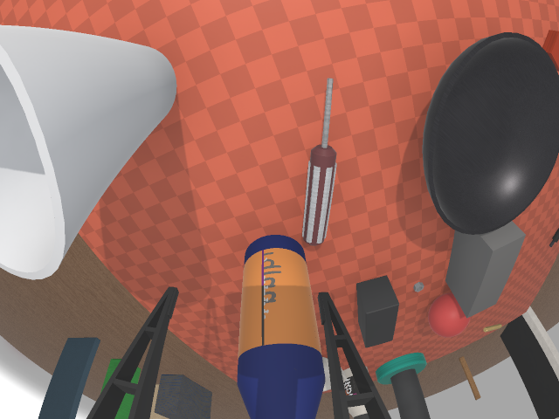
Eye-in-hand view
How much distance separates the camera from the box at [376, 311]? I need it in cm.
Its depth is about 19.8 centimetres.
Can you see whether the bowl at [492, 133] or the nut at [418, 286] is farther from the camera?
the nut
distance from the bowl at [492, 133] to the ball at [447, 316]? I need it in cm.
About 18.4 centimetres.
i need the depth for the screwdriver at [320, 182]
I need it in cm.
That's 15.3 centimetres.
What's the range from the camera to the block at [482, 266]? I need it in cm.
Estimated at 16.3 centimetres.
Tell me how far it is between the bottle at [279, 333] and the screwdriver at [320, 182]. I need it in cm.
Looks like 8.8 centimetres.
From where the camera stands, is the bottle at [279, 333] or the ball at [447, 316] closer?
Closer: the bottle
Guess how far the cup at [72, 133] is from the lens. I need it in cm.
About 4.2 centimetres from the camera.
